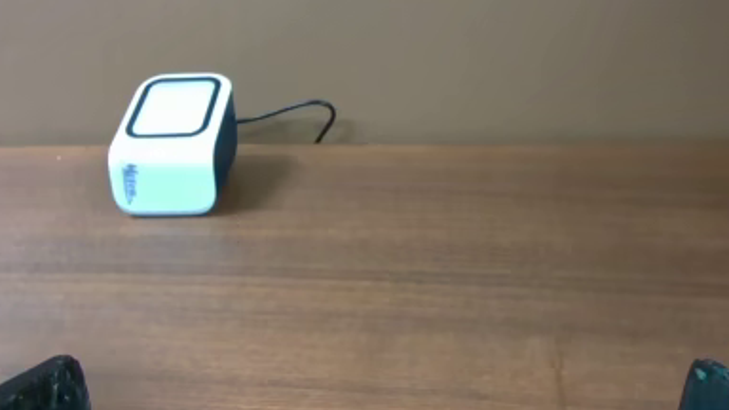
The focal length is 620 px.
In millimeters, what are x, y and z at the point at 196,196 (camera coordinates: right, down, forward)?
(-139, -8, 516)

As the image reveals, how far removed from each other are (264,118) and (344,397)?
37.9cm

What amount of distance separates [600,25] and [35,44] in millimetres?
574

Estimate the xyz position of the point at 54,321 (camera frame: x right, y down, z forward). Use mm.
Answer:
(-203, 76, 415)

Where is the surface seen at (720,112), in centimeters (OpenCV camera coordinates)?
(35.3, -9.1, 59.2)

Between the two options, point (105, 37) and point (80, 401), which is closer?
point (80, 401)

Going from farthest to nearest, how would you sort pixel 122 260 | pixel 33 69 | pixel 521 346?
pixel 33 69 → pixel 122 260 → pixel 521 346

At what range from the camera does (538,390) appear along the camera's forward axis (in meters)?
0.340

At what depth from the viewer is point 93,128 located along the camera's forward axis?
2.247 feet

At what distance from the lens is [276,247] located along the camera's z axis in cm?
47.7

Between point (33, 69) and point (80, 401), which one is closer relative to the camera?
point (80, 401)

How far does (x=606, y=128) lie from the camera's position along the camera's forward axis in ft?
2.016

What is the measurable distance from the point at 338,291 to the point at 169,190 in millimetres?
181

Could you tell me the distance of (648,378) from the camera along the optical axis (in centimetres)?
34.2

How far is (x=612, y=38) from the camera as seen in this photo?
0.569 meters

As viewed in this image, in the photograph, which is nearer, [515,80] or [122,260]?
[122,260]

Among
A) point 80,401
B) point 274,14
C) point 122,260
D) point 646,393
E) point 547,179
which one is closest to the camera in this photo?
point 80,401

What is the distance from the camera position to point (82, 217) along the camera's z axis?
0.536 metres

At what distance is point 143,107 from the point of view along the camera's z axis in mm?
544

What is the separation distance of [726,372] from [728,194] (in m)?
0.495

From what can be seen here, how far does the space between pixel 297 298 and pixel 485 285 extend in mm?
128

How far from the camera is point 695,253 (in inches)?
17.37

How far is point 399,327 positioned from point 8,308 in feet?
0.877
